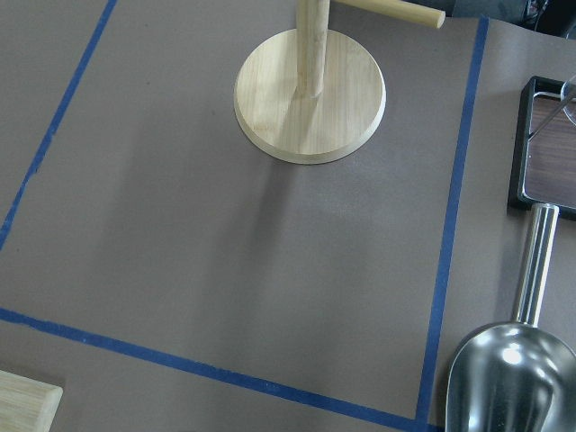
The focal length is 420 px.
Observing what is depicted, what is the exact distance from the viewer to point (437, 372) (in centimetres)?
34.0

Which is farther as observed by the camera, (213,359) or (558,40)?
(558,40)

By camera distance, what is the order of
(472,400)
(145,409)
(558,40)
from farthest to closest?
(558,40) > (145,409) > (472,400)

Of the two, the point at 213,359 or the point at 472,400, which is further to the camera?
the point at 213,359

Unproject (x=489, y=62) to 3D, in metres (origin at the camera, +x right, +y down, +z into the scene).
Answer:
(0.204, -0.155, 0.424)

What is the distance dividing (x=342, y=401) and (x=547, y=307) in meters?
0.192

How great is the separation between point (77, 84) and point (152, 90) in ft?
0.265

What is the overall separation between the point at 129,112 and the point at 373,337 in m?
0.321

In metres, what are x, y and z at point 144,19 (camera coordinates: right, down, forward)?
(-0.159, -0.215, 0.456)

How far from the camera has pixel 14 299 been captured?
37.0 centimetres

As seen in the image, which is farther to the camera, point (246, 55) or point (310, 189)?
point (246, 55)

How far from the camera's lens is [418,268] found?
0.365 m

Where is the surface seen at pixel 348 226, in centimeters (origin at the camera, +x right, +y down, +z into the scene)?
(5.4, 1.1, 37.9)

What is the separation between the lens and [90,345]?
1.169ft

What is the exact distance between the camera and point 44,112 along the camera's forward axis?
0.426 m

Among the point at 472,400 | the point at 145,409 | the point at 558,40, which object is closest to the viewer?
the point at 472,400

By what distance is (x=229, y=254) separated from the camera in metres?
0.376

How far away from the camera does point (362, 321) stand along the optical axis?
0.354 metres

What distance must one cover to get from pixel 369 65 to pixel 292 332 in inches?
10.54

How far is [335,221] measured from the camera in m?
0.381

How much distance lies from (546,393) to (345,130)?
268 mm

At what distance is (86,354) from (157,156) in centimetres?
18.9

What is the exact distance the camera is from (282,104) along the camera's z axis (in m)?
0.404
